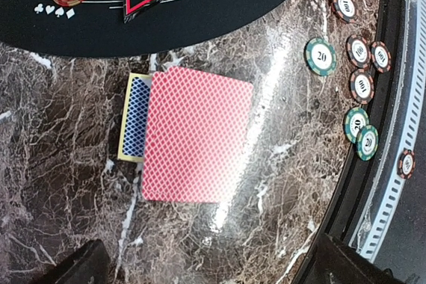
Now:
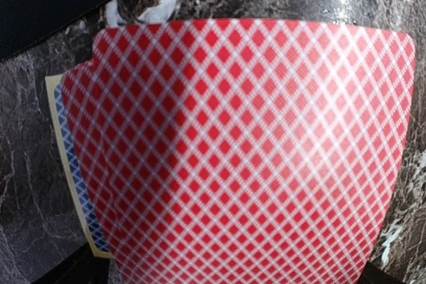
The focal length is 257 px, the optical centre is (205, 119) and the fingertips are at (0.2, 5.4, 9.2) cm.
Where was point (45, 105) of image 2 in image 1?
[107, 87]
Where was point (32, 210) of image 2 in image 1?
[68, 142]
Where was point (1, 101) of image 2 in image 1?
[77, 77]
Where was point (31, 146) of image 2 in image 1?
[88, 105]
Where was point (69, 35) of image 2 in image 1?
[131, 60]
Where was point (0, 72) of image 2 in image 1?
[83, 63]
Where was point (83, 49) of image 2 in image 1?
[136, 69]
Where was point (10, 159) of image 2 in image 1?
[68, 109]
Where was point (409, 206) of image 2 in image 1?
[269, 174]
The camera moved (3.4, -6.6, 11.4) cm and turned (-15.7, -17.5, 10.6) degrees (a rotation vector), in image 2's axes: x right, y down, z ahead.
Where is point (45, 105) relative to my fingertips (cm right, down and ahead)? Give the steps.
In image 1: (107, 87)
Lens distortion: large, but it has little effect on this depth
Corrected for the turn = (107, 87) rotated by (15.7, 17.5, -10.6) degrees = (176, 28)
Shift in x = 176 - 45 = 131 px
Pixels from centre = 176 - 205 = -29 px
Depth = (focal length × move right - pixels from centre × move ahead) / shift = (257 × 3.4 - (-29) × 11.4) / 131 = (873.8 - (-330.6)) / 131 = 1204.4 / 131 = 9.2 cm
Right of the camera ≈ -6.6 cm
Down from the camera ≈ -0.6 cm
From the fingertips = (right, down, depth) - fingertips = (-6.6, -0.6, 9.2) - (0.2, 5.4, 9.2) = (-6.8, -6.0, 0.0) cm
Between the fingers? no
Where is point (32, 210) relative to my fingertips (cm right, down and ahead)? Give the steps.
In image 1: (68, 142)
Lens distortion: too large to triangulate
Depth by eye ≈ 10.0 cm
Right of the camera ≈ -8.4 cm
Down from the camera ≈ 4.4 cm
From the fingertips = (right, down, depth) - fingertips = (-8.4, 4.4, 10.0) - (0.2, 5.4, 9.2) = (-8.6, -1.0, 0.8) cm
Between the fingers? no
